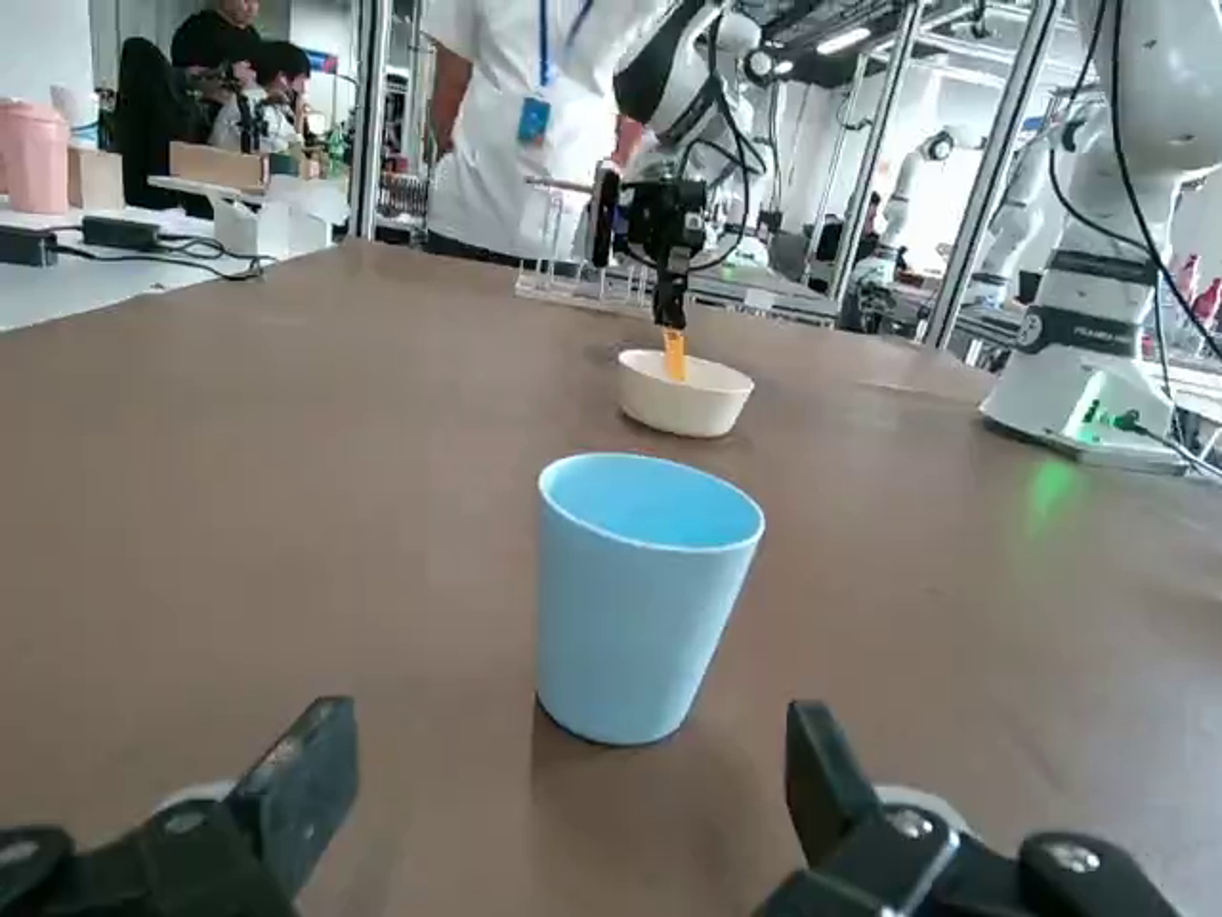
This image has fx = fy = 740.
* **the blue cup long side:** 0.10 m
* **the blue cup physical width:** 0.07 m
* **distance camera to the blue cup:** 0.24 m
